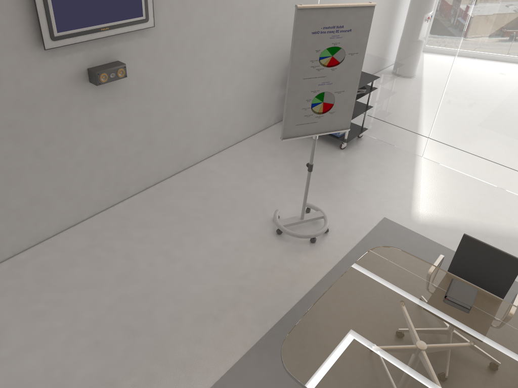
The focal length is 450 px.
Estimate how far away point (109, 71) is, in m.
3.684
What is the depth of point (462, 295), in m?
2.824
